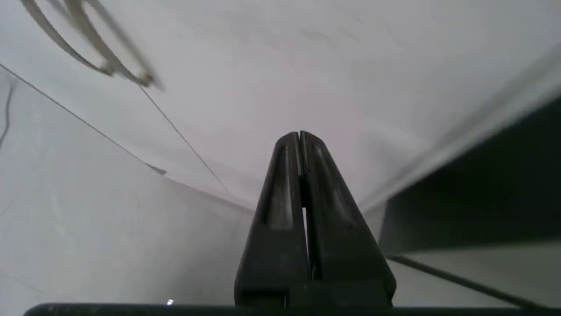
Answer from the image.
<question>Does pixel x=110, y=297 or pixel x=62, y=146 sit farther from the camera?
Options: pixel x=110, y=297 | pixel x=62, y=146</question>
<answer>pixel x=62, y=146</answer>
<question>Find the distance between pixel x=187, y=241 and the camera.
Options: 931 mm | 541 mm</question>
<answer>931 mm</answer>
<question>What's the depth to pixel x=184, y=285?
Options: 894 mm | 623 mm | 434 mm</question>
<answer>894 mm</answer>
<question>Between pixel x=187, y=241 and pixel x=62, y=146, how far is it?
Options: 60 mm | 612 mm | 130 mm | 282 mm</question>
<answer>612 mm</answer>
